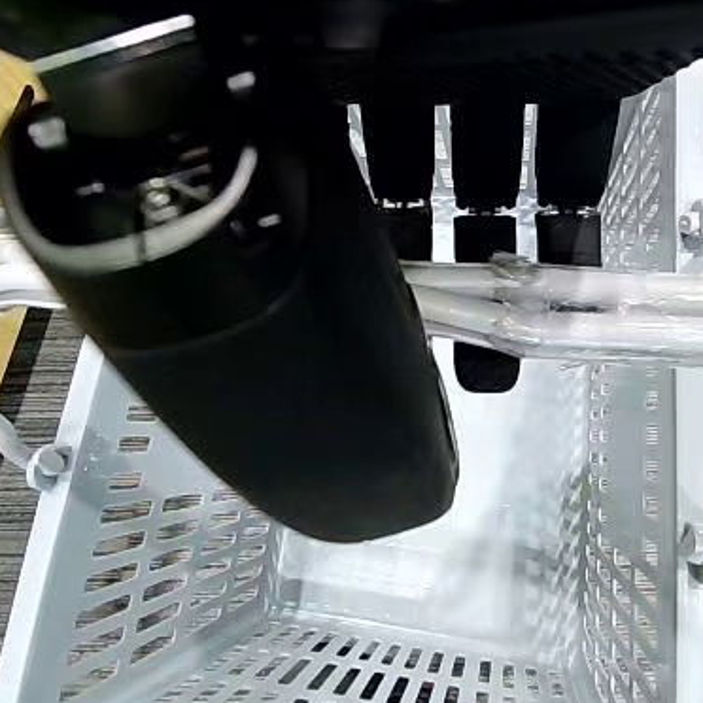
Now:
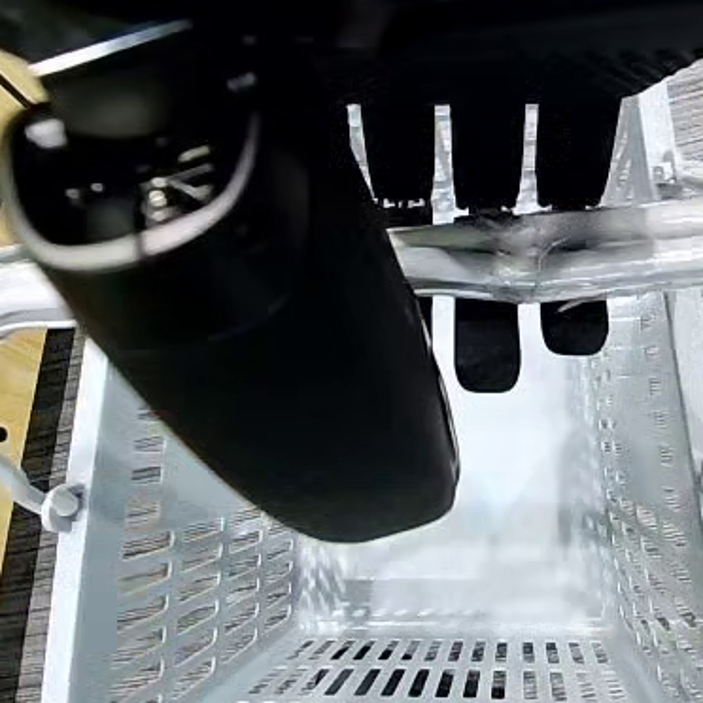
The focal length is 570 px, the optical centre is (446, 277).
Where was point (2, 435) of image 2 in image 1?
out of view
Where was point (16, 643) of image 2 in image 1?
out of view
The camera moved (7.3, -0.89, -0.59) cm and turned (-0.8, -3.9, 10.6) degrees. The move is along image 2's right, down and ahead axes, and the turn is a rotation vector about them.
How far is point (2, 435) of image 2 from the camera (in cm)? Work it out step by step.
Match in image 1: out of view, so can't triangulate
Depth by eye ≈ 62.3 cm
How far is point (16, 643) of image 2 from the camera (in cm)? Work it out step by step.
Match in image 1: out of view, so can't triangulate
Depth by eye ≈ 58.7 cm
